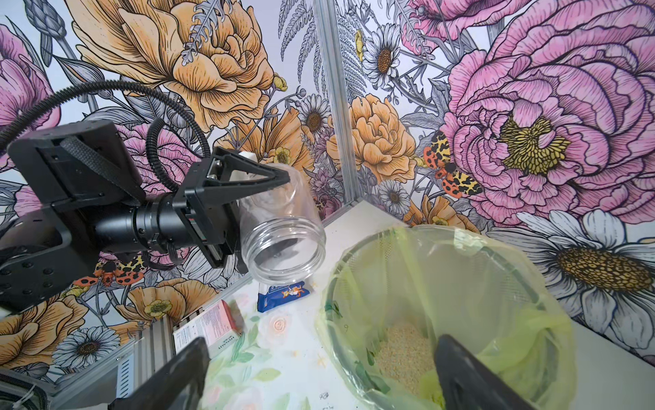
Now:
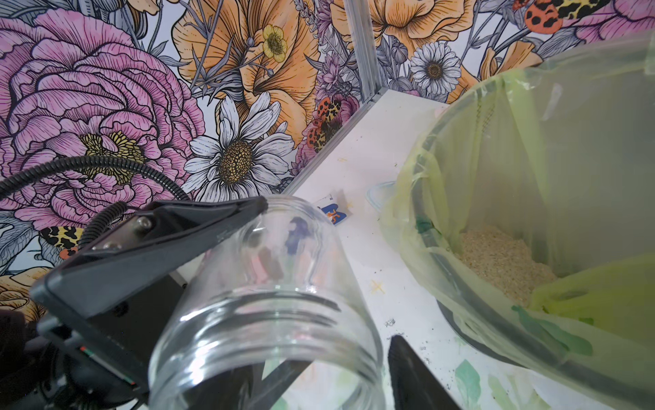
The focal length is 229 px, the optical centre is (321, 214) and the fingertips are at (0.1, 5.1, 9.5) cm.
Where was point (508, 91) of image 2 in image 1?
[397, 237]
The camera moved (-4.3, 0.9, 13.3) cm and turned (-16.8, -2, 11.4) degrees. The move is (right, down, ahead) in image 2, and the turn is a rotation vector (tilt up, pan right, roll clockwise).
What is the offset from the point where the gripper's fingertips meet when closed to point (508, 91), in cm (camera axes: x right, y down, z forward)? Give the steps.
Same point in image 1: (397, 237)
Lens distortion: small
Without the rotation = (397, 237) rotated by (16.8, 2, -11.4) degrees = (404, 152)
Parallax in x = 404 - 508 = -104 px
Pixels from centre = 404 - 321 = 83 px
Depth = (focal length · move right - pixels from centre · move ahead) / parallax = (229 · (-4.3) - 83 · 13.3) / (-104) = (-984.7 - 1103.9) / (-104) = -2088.6 / (-104) = 20.1 cm
Right of the camera ≈ 16.4 cm
Down from the camera ≈ -10.1 cm
Offset = (right, down, depth) - fingertips = (16.4, -10.1, 20.1) - (0.1, 5.1, 9.5) = (16.3, -15.2, 10.6) cm
Between the fingers? no
